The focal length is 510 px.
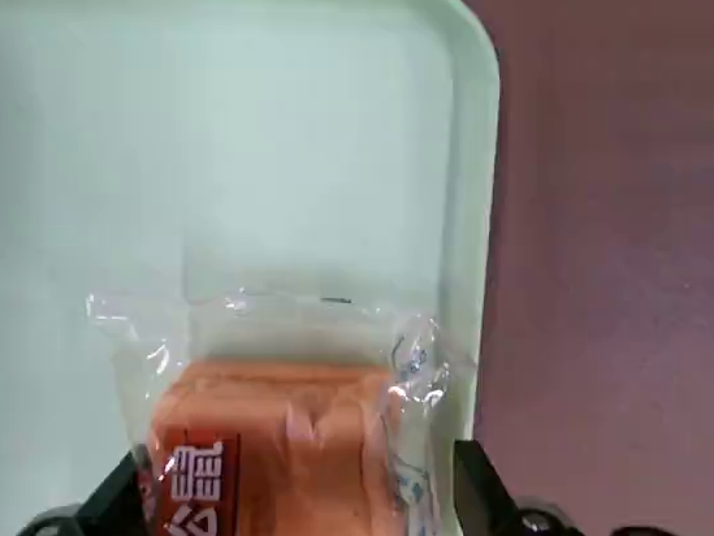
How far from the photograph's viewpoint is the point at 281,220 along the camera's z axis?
177 millimetres

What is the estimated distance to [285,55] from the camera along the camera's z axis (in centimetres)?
17.2

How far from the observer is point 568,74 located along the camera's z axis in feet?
0.596

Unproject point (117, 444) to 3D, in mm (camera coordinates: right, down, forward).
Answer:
(-87, 64, 179)

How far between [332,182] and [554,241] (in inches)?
3.30

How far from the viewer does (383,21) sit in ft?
0.565

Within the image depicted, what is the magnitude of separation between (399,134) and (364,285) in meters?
0.054

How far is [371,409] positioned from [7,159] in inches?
5.88

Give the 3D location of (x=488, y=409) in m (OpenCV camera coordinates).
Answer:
(0.049, 0.053, 0.189)

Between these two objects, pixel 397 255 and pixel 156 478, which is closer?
pixel 156 478

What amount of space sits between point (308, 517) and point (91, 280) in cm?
11.0

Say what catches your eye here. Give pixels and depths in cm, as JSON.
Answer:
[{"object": "pack", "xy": [286, 462], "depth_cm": 13.0}]

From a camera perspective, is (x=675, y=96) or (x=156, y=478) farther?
(x=675, y=96)

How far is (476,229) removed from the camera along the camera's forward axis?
0.179m

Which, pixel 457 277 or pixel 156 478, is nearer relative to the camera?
pixel 156 478

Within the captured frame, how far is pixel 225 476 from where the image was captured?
0.126m

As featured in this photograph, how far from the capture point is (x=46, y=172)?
17.0cm

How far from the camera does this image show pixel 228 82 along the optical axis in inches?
6.75
